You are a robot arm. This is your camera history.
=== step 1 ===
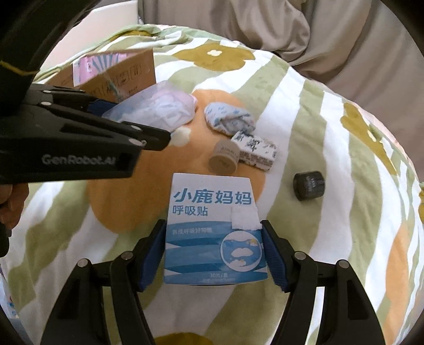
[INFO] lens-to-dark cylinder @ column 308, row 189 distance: 16 centimeters
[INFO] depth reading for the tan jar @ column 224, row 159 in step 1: 17 centimeters
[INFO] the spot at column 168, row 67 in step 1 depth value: 31 centimeters
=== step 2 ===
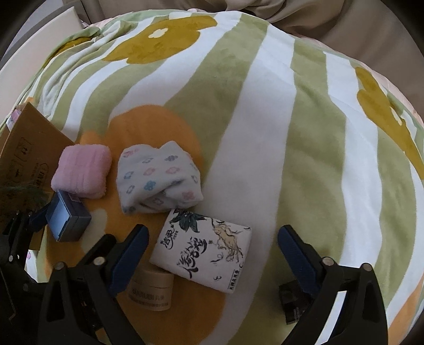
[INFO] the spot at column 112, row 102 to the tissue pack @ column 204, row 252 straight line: 20 centimeters
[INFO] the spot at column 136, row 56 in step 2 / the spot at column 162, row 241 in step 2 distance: 33 centimeters
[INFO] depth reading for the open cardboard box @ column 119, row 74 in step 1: 17 centimeters
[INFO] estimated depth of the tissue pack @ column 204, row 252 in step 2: 10 centimeters
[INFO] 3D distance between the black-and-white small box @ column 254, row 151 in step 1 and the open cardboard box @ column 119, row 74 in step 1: 22 centimeters
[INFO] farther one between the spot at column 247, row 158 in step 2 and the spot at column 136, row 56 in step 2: the spot at column 136, row 56 in step 2
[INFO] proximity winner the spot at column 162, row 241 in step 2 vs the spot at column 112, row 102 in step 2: the spot at column 162, row 241 in step 2
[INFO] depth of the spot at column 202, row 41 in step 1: 49 centimeters
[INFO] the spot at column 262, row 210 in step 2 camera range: 12 centimeters
